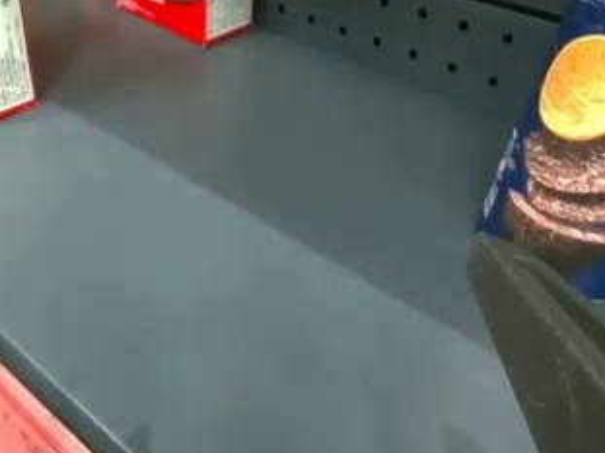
What's the camera depth reading for the bare grey shelf board seen at (207, 251)? [cm] Roughly is fine. Use a full sentence.

In this image, the depth of the bare grey shelf board seen at (207, 251) is roughly 28 cm.

Does the surface at (61, 125) sit beyond the 60 cm mark from the camera? Write 1 for yes and 0 for no.

0

Is the surface at (201, 310) farther from the camera than the surface at (74, 415), or is it the other way around? Use a full sentence.

Comparing the surface at (201, 310) with the surface at (74, 415), the object at greater depth is the surface at (201, 310).

depth of the surface at (341, 428)
[cm] Roughly is fine. Use a full sentence.

Seen from the camera, the surface at (341, 428) lies at a depth of 23 cm.

Depth-wise, the surface at (572, 315) or the surface at (286, 434): which comes first? Use a full sentence.

From the camera's viewpoint, the closer of the surface at (572, 315) and the surface at (286, 434) is the surface at (572, 315).

At what distance from the camera does the surface at (362, 310) appear? [cm] Roughly is fine. Use a full sentence.

The surface at (362, 310) has a depth from the camera of 27 cm.

